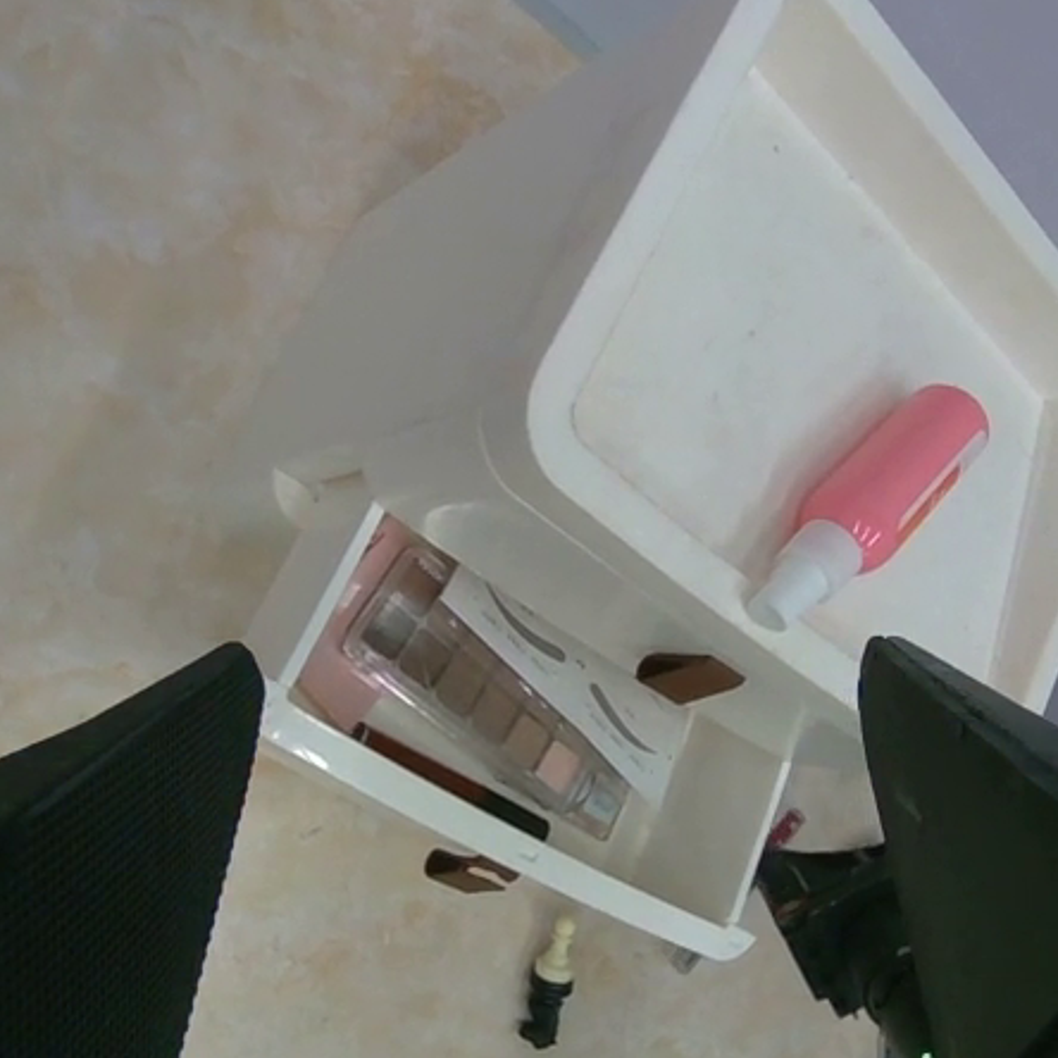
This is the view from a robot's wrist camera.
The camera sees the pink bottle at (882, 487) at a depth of 34.0 centimeters.
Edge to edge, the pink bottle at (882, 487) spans 3.3 centimeters.
